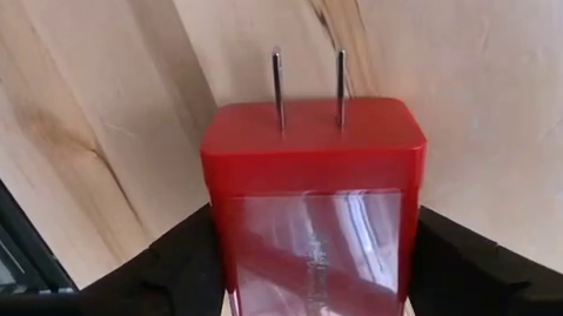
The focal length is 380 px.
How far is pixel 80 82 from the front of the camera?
0.10 meters

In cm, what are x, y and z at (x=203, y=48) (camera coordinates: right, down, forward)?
(-1.8, -2.6, 9.0)

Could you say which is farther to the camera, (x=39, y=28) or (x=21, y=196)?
(x=21, y=196)

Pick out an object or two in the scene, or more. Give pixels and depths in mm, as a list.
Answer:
- red plug adapter [312,217]: 79 mm

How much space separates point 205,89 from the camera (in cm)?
9.5

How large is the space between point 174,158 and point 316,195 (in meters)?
0.05

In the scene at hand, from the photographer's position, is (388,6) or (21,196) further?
(21,196)

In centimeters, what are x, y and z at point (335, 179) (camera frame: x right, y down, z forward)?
(1.1, 0.4, 7.5)

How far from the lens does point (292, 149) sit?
0.07m

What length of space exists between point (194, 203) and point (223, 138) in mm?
38

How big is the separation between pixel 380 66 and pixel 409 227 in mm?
36

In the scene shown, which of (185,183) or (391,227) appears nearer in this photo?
(391,227)

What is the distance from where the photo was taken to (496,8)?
0.08 m

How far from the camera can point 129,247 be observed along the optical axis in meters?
0.12

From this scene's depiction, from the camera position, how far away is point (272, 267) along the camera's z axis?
8.4cm

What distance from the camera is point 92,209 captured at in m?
0.12

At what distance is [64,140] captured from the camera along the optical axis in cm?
10.8

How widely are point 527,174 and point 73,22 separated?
0.12 meters
